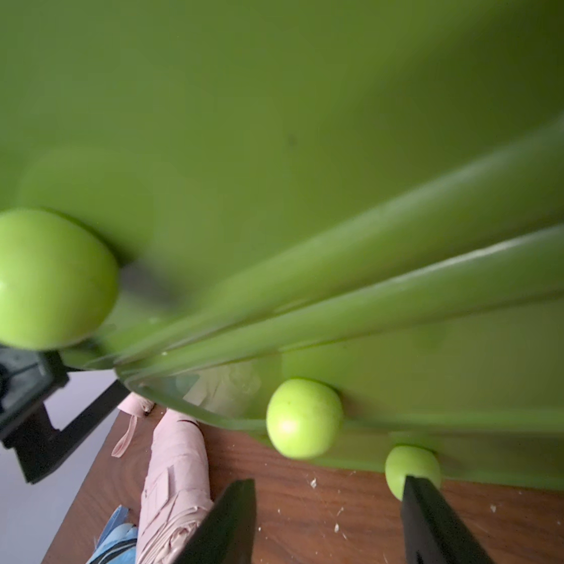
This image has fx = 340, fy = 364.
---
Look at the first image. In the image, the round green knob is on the left.
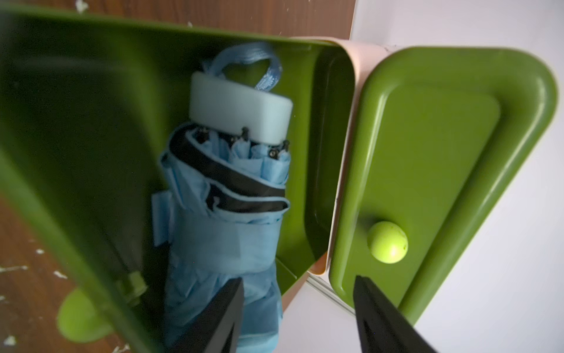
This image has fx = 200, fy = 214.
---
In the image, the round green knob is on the right.
